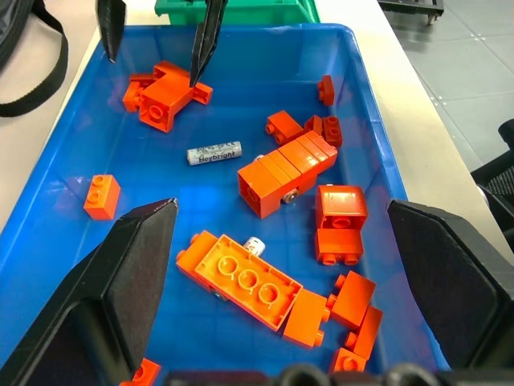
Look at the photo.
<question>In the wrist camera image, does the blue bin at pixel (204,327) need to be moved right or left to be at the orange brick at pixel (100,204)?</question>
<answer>left</answer>
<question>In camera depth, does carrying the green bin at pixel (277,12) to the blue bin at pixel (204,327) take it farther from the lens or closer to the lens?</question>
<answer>closer</answer>
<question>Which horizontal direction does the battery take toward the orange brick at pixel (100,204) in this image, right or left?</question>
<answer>left</answer>
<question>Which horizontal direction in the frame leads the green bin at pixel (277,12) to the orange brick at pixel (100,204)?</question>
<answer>left</answer>
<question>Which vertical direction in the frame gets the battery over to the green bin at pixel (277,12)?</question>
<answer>up</answer>
